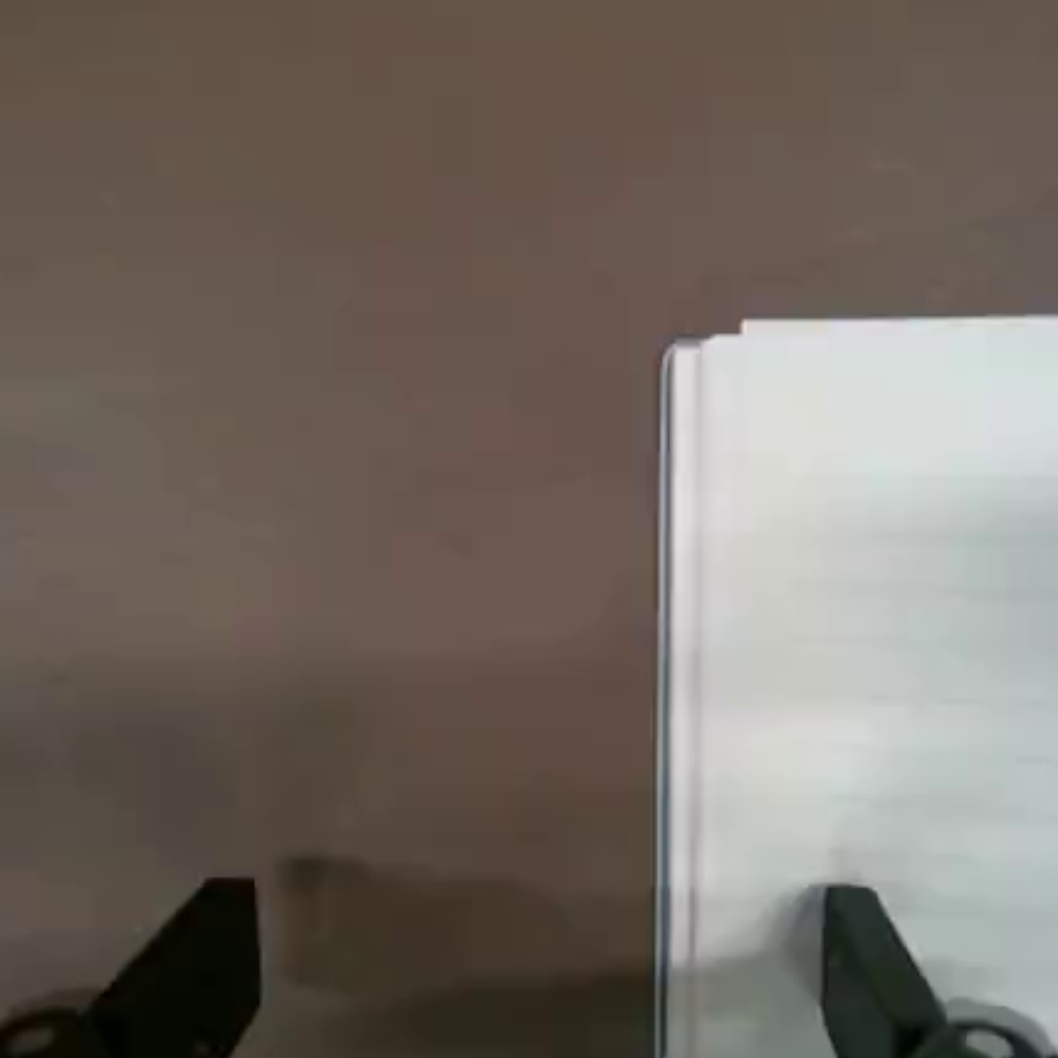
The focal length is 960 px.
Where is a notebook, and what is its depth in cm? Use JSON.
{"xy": [1022, 589], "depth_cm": 13.9}
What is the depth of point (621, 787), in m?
0.152
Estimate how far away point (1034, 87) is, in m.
0.143
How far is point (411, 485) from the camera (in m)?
0.154
